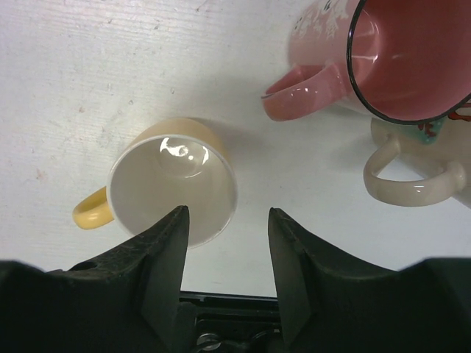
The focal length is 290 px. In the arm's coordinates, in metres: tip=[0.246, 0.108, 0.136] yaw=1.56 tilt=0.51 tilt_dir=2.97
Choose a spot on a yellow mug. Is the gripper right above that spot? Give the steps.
Yellow mug: pixel (173, 184)
Going straight down, the gripper lands at: (223, 180)
Error right in the image ≈ -0.042 m
Error up in the image ≈ -0.033 m
Image right, in the arm's axes = (cos(yaw), sin(yaw)) = (cos(1.56), sin(1.56)) = (0.011, 1.000)
Image up, in the arm's axes = (-sin(yaw), cos(yaw)) = (-1.000, 0.011)
Move = error right * image right + error up * image up = -0.042 * (0.011, 1.000) + (-0.033) * (-1.000, 0.011) = (0.033, -0.042) m
Goal = tip + move = (0.246, 0.108) + (0.033, -0.042) = (0.279, 0.066) m
Length of the move = sqrt(0.033^2 + (-0.042)^2) = 0.053 m
Lined up (within 0.02 m)? 0.053 >= 0.02, so no
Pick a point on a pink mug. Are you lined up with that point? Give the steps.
Pink mug: pixel (390, 59)
Going straight down, the gripper lands at: (223, 180)
Error right in the image ≈ 0.140 m
Error up in the image ≈ 0.077 m
Image right, in the arm's axes = (cos(yaw), sin(yaw)) = (cos(1.56), sin(1.56)) = (0.011, 1.000)
Image up, in the arm's axes = (-sin(yaw), cos(yaw)) = (-1.000, 0.011)
Move = error right * image right + error up * image up = 0.140 * (0.011, 1.000) + 0.077 * (-1.000, 0.011) = (-0.075, 0.141) m
Goal = tip + move = (0.246, 0.108) + (-0.075, 0.141) = (0.171, 0.249) m
Length of the move = sqrt((-0.075)^2 + 0.141^2) = 0.160 m
Lined up (within 0.02 m)? 0.160 >= 0.02, so no
